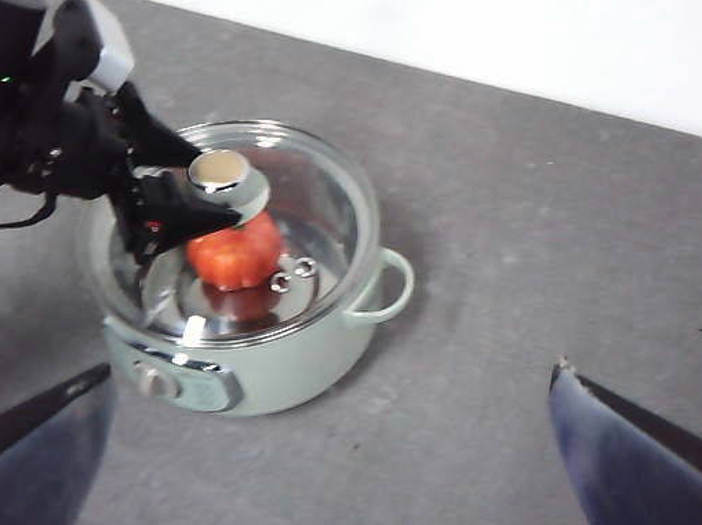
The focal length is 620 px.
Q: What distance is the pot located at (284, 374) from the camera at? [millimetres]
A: Somewhere near 475 mm.
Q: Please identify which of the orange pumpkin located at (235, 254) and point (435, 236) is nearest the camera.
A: The orange pumpkin located at (235, 254), I think.
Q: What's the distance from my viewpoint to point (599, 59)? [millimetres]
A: Somewhere near 760 mm.
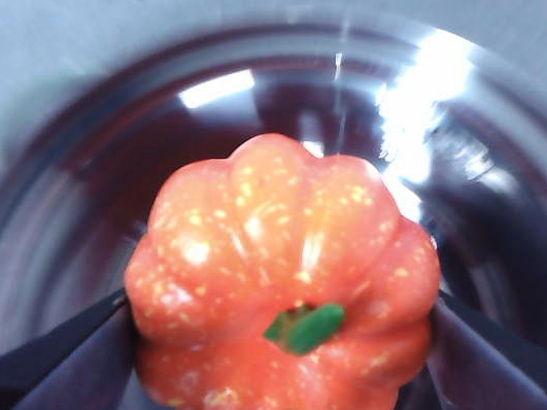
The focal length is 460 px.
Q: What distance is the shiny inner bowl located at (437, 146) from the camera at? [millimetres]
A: Somewhere near 209 mm.
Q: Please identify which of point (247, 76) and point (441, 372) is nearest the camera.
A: Point (441, 372), I think.
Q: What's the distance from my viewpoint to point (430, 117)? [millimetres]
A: Somewhere near 204 mm.
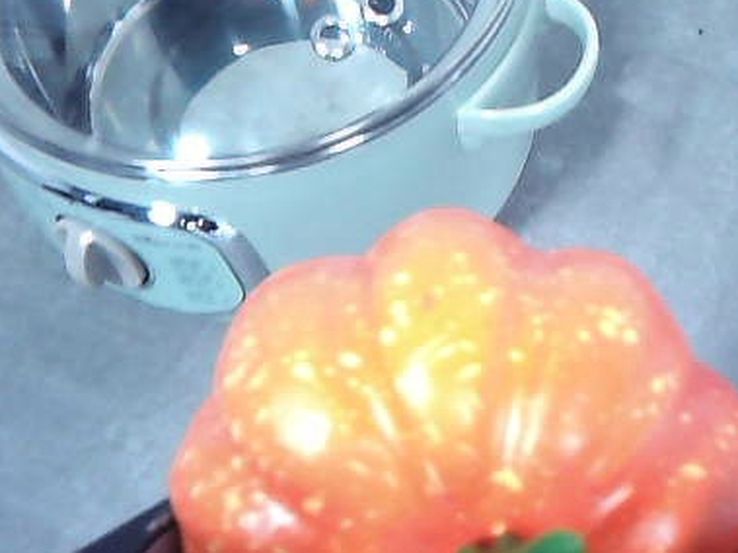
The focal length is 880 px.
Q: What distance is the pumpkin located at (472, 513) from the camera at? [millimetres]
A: Somewhere near 93 mm.
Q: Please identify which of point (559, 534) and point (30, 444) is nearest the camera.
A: Point (559, 534), I think.
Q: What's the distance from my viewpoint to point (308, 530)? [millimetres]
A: Somewhere near 94 mm.
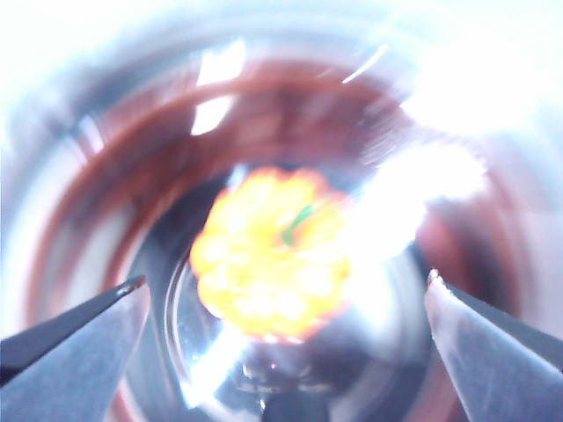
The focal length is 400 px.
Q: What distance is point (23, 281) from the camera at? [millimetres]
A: Somewhere near 161 mm.
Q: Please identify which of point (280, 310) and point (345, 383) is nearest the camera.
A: Point (280, 310), I think.
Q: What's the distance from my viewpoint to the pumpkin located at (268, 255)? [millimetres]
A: Somewhere near 174 mm.
